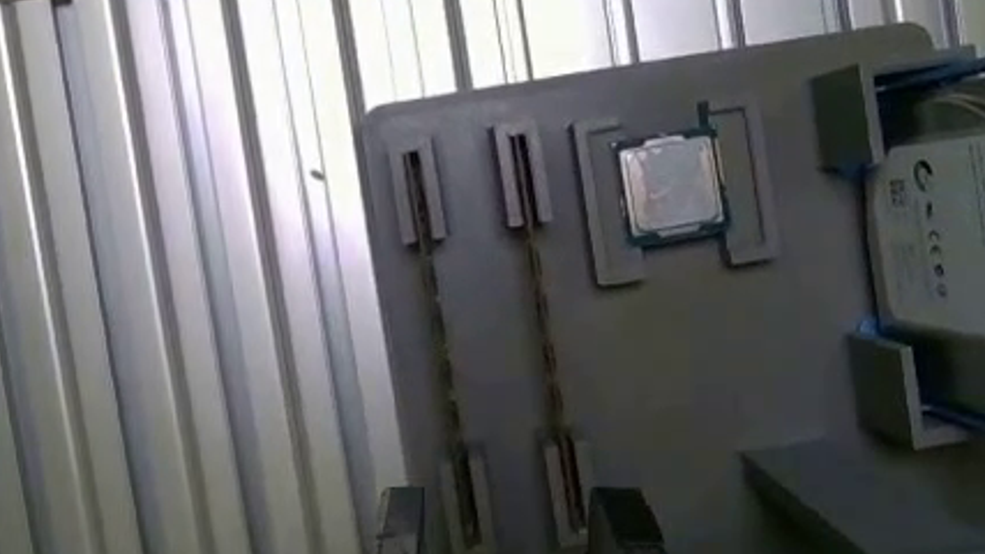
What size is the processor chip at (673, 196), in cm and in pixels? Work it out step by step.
Real size ≈ 3.5 cm
Opposite edges: (665, 137), (679, 238)
Size in the image = √((679 - 665)² + (238 - 137)²) = 102 px
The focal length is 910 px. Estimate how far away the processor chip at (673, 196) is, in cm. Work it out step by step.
Distance from the camera = focal length · real size / size in the image = 910 · 3.5 / 102 = 31.2 cm
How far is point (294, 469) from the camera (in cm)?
33.3
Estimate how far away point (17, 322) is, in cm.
33.1
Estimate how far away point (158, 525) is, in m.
0.33
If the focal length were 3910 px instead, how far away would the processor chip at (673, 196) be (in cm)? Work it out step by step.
Distance from the camera = focal length · real size / size in the image = 3910 · 3.5 / 102 = 134.2 cm
